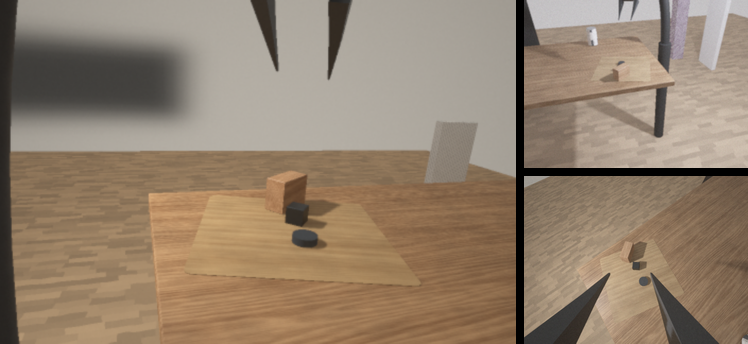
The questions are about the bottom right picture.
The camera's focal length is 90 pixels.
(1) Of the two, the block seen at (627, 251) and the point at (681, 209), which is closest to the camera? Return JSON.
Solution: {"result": "block seen at (627, 251)"}
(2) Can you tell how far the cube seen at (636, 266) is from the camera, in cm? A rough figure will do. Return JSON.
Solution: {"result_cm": 37}
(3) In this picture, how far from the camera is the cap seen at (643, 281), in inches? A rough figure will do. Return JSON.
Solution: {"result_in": 14}
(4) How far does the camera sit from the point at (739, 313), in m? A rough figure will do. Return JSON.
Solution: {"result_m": 0.30}
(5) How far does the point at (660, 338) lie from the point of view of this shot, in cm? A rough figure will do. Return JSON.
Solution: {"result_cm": 30}
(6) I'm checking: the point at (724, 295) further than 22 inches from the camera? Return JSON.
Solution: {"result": false}
